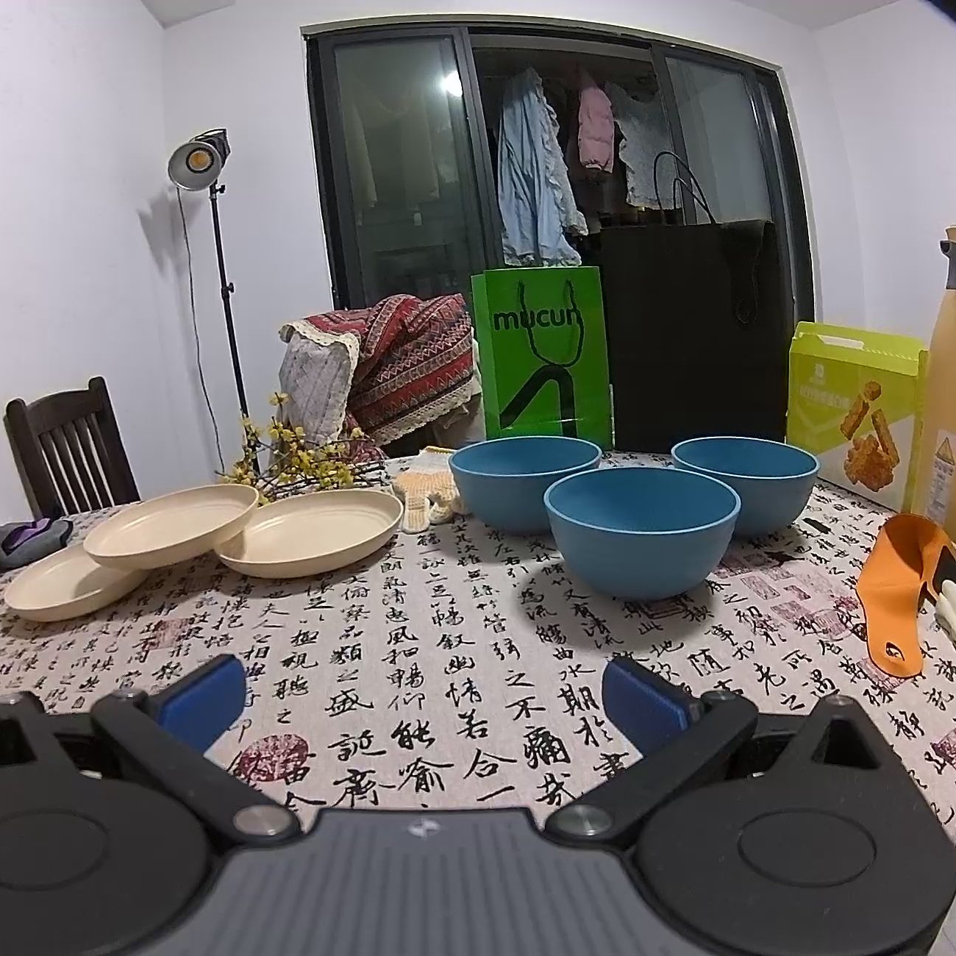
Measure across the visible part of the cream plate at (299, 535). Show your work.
Physical size ≈ 19.7 cm
Edges: (216, 551), (400, 518)
Size in the image = √((400 − 216)² + (551 − 518)²) = 187 px
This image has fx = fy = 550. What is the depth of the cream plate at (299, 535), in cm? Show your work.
Distance from the camera = focal length × physical size ÷ size in the image = 550 × 19.7 ÷ 187 = 57.9 cm
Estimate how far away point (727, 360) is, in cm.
64.1
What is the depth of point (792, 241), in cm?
207.6
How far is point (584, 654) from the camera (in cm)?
34.3
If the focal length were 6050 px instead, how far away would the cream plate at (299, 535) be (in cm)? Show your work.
Distance from the camera = focal length × physical size ÷ size in the image = 6050 × 19.7 ÷ 187 = 637.4 cm
